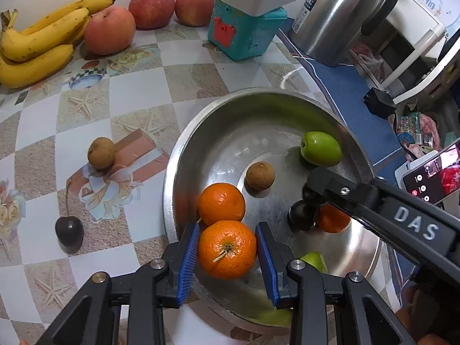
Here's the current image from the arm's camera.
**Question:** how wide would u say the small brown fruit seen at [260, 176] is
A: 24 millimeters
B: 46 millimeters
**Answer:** A

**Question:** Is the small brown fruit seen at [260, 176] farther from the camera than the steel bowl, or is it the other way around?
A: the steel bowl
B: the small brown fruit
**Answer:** A

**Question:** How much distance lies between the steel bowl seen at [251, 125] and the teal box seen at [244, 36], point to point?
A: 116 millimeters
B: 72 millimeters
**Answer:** A

